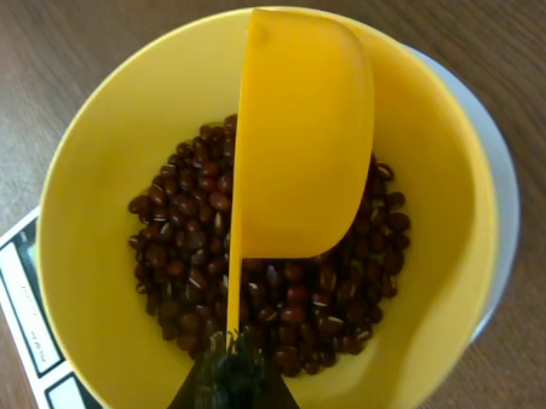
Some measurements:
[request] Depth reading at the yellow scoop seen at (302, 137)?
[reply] about 9.4 centimetres
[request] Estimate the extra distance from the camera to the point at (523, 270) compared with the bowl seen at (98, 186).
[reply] about 3.9 centimetres
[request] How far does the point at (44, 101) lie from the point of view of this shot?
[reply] about 22.5 centimetres
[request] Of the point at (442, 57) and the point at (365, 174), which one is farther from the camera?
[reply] the point at (442, 57)
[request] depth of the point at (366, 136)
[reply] about 10.0 centimetres
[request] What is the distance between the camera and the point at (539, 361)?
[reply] about 15.7 centimetres
